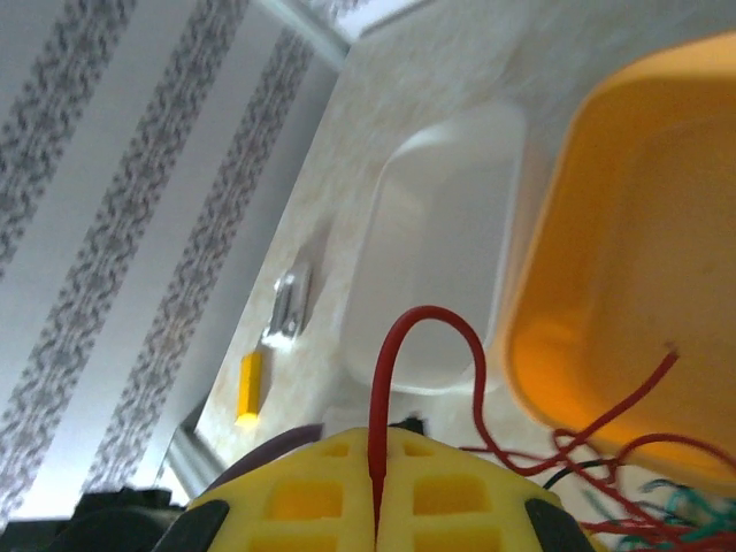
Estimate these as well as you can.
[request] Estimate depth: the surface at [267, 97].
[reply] Looks like 773mm.
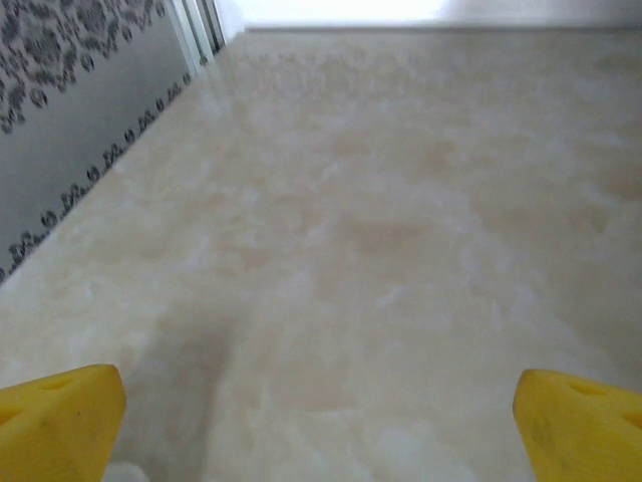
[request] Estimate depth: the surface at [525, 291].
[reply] Looks like 189mm.
